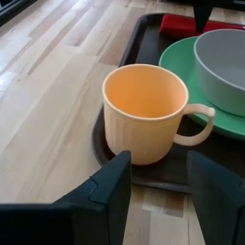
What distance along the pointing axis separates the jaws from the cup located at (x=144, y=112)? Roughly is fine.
That'd be 18 cm.
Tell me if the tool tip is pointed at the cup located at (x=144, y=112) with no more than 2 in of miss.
yes
